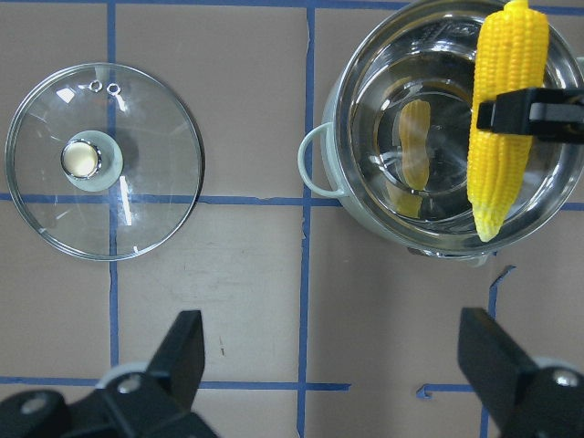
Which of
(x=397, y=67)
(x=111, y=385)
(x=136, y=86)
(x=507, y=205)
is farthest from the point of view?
(x=136, y=86)

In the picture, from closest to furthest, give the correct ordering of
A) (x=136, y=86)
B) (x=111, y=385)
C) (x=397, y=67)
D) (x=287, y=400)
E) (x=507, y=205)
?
1. (x=111, y=385)
2. (x=507, y=205)
3. (x=397, y=67)
4. (x=136, y=86)
5. (x=287, y=400)

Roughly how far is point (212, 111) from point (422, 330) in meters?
0.379

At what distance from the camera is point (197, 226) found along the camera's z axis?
0.528 metres

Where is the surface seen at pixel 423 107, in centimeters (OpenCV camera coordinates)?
(14.0, -12.4, 48.1)

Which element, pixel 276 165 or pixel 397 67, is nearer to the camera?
pixel 397 67

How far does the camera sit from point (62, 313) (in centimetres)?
53.4

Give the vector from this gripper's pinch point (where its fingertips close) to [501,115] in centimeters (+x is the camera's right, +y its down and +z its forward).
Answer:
(12.7, -10.9, 13.4)

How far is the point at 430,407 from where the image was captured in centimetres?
54.9

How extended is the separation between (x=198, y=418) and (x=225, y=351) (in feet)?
1.585

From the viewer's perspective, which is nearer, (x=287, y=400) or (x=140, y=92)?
(x=140, y=92)

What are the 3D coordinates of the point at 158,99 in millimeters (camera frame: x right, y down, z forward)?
(-170, -142, 513)

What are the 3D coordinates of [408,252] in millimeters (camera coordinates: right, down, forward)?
(136, 43, 534)

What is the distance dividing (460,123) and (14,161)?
52.6 cm

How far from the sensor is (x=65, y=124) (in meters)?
0.512

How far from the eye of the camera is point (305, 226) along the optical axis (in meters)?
0.530

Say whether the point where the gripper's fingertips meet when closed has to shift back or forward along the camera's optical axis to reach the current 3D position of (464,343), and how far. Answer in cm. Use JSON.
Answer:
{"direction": "back", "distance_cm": 1.8}

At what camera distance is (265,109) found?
51.9 cm

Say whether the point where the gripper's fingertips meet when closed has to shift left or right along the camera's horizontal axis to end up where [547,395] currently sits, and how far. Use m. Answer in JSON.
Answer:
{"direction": "right", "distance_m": 0.044}

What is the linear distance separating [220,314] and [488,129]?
0.376 metres

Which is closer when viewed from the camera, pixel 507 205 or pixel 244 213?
pixel 507 205

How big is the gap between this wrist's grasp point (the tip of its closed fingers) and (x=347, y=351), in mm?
408

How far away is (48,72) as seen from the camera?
51.3 centimetres

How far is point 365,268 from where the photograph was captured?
0.534 meters

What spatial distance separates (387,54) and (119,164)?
12.35 inches

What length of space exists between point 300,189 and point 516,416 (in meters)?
0.453

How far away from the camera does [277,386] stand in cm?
54.5
